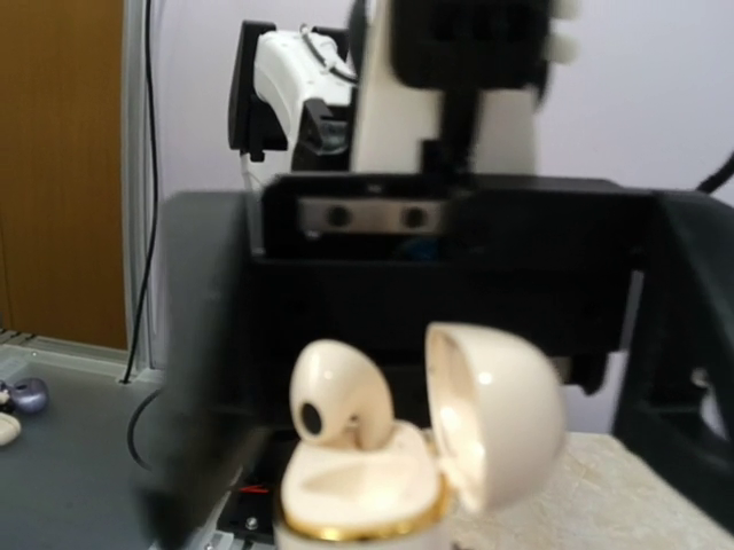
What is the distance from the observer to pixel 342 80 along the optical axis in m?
0.360

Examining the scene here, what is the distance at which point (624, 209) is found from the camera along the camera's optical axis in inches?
5.32

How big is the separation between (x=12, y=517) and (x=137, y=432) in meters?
0.190

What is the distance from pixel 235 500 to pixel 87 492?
0.157 m

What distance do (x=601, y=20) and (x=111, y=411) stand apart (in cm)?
77.2

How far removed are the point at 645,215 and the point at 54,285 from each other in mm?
1420

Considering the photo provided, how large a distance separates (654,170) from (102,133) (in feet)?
3.450

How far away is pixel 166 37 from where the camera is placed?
2.314 feet

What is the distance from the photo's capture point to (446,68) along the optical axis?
0.407 ft

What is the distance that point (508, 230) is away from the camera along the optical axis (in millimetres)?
138

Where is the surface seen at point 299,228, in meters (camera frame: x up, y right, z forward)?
(0.013, -0.017, 0.158)

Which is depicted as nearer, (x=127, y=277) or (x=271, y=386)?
(x=271, y=386)

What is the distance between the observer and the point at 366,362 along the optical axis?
0.105 m

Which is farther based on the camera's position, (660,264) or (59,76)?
(59,76)

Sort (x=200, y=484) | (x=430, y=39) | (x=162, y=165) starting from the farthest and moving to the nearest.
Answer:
(x=162, y=165), (x=430, y=39), (x=200, y=484)

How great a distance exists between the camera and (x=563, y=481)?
2.072 ft

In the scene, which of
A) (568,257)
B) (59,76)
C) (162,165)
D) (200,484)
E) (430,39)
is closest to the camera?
(200,484)

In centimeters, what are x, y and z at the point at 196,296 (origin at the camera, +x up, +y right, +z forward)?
(-0.4, -3.1, 10.8)

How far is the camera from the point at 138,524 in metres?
0.513

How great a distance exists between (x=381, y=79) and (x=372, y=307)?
0.059 metres

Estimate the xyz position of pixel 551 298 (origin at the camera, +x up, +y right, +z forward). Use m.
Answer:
(-0.006, 0.050, 0.151)

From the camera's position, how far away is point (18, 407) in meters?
0.650

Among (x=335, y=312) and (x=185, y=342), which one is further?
(x=335, y=312)
